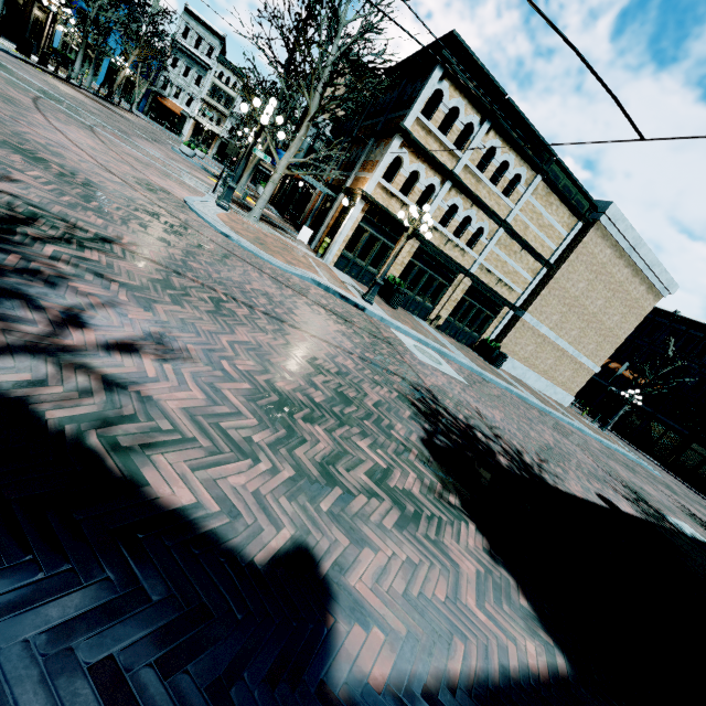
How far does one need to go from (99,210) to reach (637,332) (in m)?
50.0

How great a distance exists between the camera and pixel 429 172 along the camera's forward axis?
15.5 metres

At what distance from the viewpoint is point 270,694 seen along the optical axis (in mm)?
1413

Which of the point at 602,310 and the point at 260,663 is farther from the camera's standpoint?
the point at 602,310

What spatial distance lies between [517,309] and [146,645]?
70.6 feet

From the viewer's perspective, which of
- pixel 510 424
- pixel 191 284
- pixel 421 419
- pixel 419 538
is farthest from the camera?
pixel 510 424

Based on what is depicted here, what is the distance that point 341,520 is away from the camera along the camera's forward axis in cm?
249

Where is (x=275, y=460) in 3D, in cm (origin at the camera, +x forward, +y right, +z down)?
(264, -58, 80)

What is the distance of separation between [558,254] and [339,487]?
21.0 metres

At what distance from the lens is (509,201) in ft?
56.0

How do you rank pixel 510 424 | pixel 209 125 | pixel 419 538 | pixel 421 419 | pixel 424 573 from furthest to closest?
1. pixel 209 125
2. pixel 510 424
3. pixel 421 419
4. pixel 419 538
5. pixel 424 573

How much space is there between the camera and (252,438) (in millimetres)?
2709

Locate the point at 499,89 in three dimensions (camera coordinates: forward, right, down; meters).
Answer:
(14.41, 5.97, -10.74)

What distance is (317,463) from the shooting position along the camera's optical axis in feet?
9.50

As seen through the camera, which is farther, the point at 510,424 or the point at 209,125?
the point at 209,125

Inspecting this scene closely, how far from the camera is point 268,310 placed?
18.6 ft

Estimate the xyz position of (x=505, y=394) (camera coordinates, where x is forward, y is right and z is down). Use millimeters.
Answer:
(13406, 5802, 1571)

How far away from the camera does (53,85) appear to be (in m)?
16.2

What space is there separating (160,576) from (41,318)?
210 cm

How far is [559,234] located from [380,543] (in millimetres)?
21079

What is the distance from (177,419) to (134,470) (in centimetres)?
54

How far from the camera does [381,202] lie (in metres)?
15.5

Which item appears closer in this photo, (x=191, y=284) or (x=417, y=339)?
(x=191, y=284)
